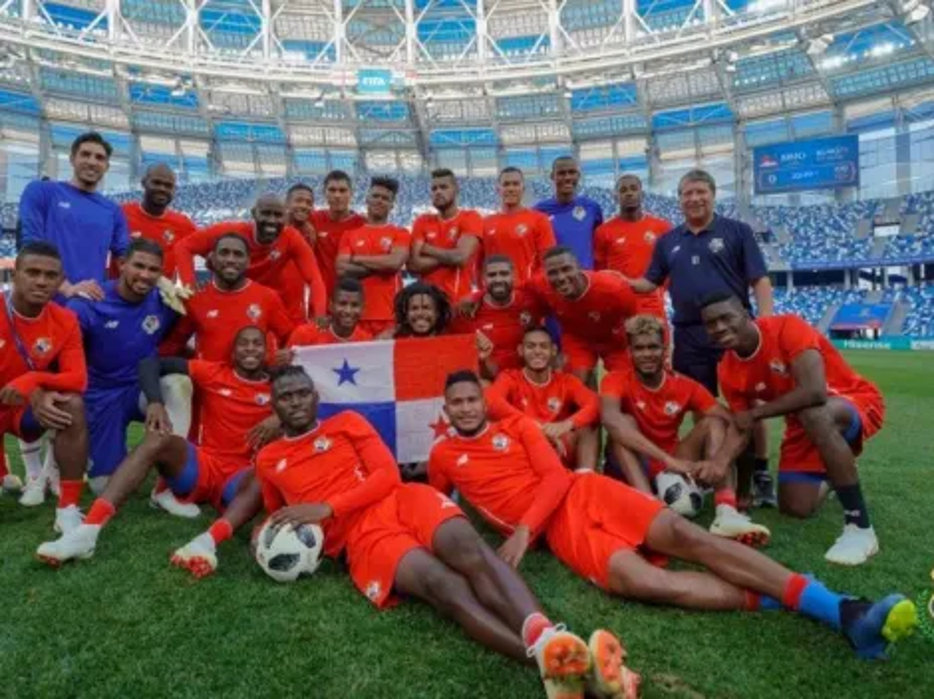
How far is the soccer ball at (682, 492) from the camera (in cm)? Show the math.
Endpoints: (654, 480), (703, 506)
True span ≈ 28.7 cm
Apparent span = √((703 − 654)² + (506 − 480)²) = 55 px
Focal length ≈ 690 px
Distance = focal length × true span / apparent span = 690 × 28.7 / 55 = 360.1 cm
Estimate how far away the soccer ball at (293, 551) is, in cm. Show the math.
Endpoints: (254, 550), (322, 550)
True span ≈ 28.4 cm
Apparent span = 322 − 254 = 68 px
Distance = focal length × true span / apparent span = 690 × 28.4 / 68 = 288.2 cm
